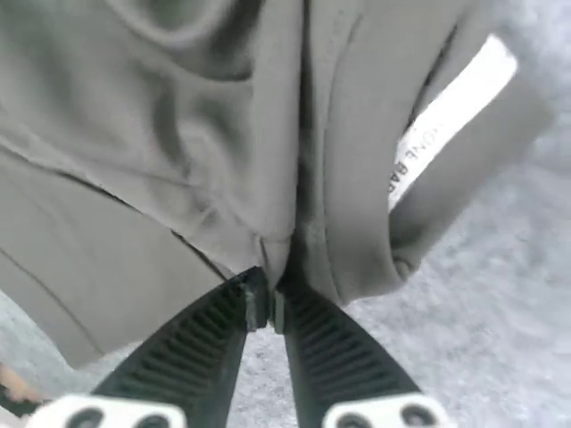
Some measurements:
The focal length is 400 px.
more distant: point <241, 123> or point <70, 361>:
Point <70, 361>
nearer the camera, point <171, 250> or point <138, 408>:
Point <138, 408>
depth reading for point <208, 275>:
15.7 cm
